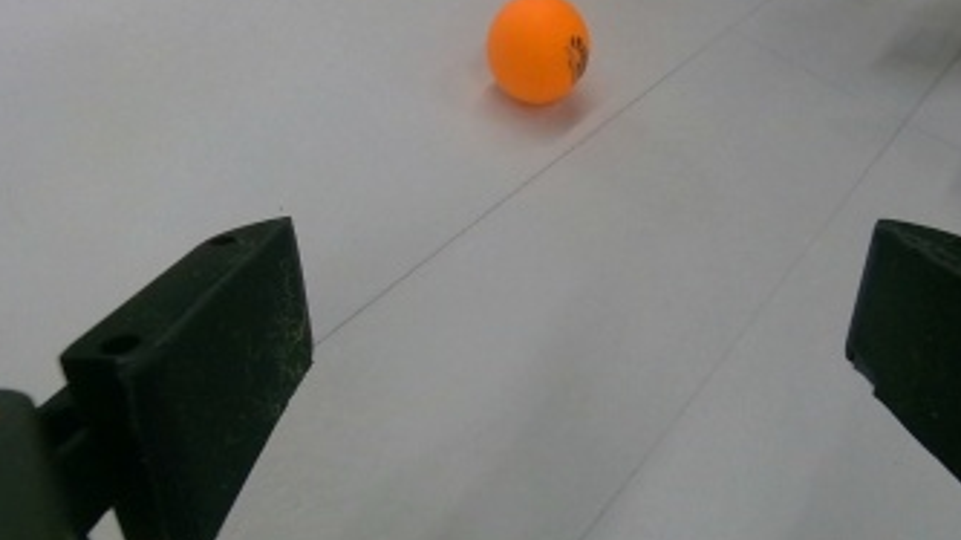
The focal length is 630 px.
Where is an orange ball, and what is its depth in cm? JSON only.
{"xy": [538, 44], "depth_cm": 22.5}
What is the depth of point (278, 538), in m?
0.149
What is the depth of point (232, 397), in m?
0.076
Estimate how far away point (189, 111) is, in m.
0.231
